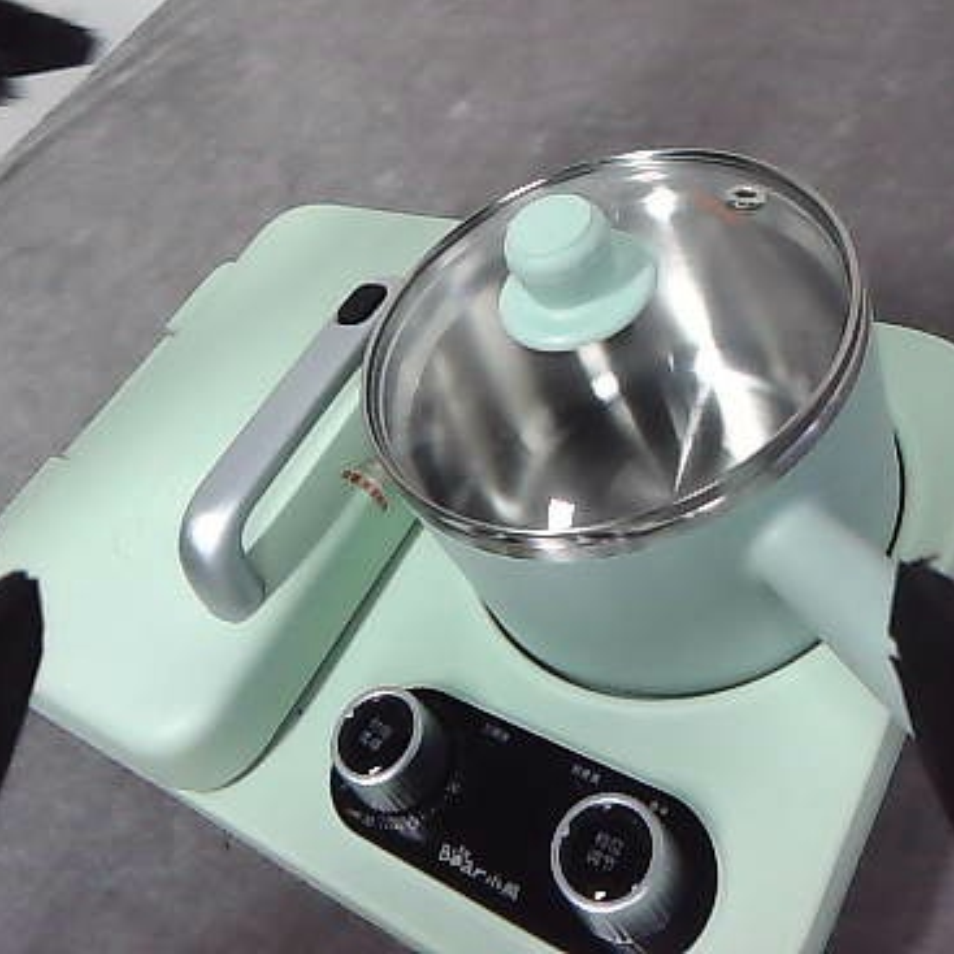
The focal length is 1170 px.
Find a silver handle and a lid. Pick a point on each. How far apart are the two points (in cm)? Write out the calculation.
Silver handle: at (217, 565), depth ≈ 39.7 cm
Lid: at (627, 344), depth ≈ 34.5 cm
Gap across the image ≈ 15.2 cm
Depth gap = 39.7 − 34.5 = 5.2 cm
Distance = √(gap across the image² + depth gap²) = √(15.2² + 5.2²) = 16.1 cm
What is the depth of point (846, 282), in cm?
33.7
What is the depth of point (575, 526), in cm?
31.1
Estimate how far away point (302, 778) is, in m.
0.393
